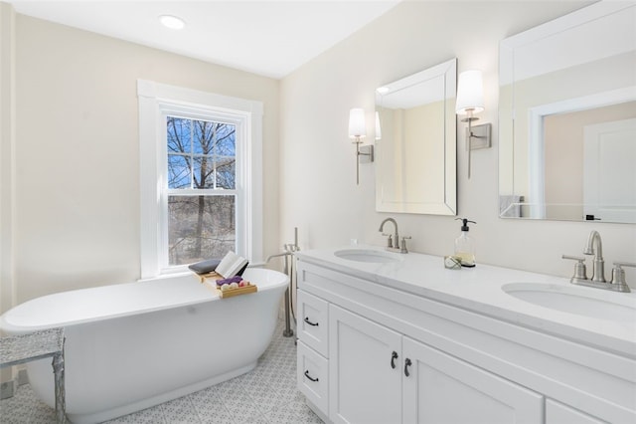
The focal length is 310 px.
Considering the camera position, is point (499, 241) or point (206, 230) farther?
point (206, 230)

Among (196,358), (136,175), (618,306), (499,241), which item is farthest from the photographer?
(136,175)

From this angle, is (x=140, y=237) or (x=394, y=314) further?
(x=140, y=237)

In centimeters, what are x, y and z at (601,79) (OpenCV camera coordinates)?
(109, -51, 120)

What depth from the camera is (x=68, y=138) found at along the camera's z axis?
2.35 m

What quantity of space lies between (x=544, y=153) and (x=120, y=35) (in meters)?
2.98

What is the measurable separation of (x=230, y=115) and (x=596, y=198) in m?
2.90

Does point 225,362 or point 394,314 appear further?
point 225,362

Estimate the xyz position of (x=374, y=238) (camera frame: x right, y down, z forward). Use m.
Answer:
(0.40, 0.19, 2.24)

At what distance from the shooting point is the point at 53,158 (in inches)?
90.7

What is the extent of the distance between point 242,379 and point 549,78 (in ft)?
8.17

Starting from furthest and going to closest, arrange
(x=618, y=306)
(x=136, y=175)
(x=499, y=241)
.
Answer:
1. (x=136, y=175)
2. (x=499, y=241)
3. (x=618, y=306)

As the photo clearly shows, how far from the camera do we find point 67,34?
2.33 m

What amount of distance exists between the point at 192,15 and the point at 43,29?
1.11m

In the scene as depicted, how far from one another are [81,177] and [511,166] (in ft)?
9.42

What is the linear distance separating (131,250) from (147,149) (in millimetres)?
852

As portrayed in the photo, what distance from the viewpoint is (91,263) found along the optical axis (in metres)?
2.46

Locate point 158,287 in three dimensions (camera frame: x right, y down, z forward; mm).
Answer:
(-1290, 607, 2541)

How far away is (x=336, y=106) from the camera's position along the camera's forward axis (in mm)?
2557

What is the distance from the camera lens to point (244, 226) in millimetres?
3264

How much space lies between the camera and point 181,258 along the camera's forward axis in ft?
9.70

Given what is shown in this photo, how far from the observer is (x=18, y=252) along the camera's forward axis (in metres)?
2.21

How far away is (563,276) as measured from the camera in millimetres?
1307
